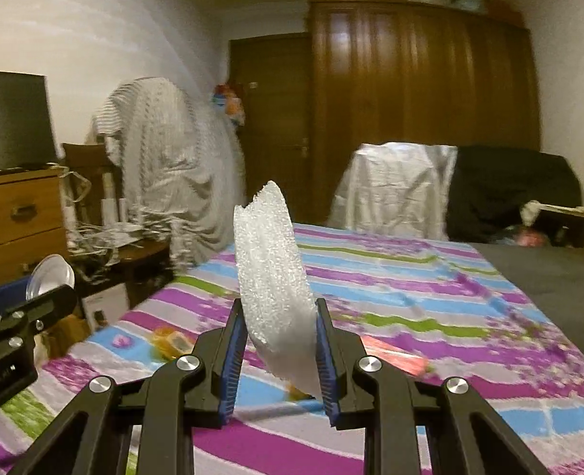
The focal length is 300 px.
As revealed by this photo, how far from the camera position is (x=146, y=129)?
1351 mm

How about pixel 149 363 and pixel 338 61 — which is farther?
pixel 338 61

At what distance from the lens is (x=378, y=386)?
68mm

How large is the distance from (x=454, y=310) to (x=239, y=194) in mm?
1933

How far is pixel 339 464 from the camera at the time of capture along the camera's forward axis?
242 mm

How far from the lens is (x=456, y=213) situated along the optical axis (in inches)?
61.43

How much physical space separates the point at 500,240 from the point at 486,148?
0.679 meters

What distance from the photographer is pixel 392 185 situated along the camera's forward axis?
5.078 ft

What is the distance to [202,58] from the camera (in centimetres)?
223.1

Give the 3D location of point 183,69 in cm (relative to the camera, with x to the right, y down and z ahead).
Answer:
(-87.1, -136.5, 200.8)

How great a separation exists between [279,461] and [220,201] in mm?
1785

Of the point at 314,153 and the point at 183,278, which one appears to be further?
the point at 314,153

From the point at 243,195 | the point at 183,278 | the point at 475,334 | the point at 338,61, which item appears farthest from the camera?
the point at 243,195

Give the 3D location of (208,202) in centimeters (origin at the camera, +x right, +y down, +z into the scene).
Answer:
(-50.7, -21.2, 174.9)

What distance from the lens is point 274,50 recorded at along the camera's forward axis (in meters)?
2.449

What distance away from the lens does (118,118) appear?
134.9 centimetres

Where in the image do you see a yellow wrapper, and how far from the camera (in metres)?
(170, 343), 0.388 metres

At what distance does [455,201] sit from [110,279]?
6.134ft
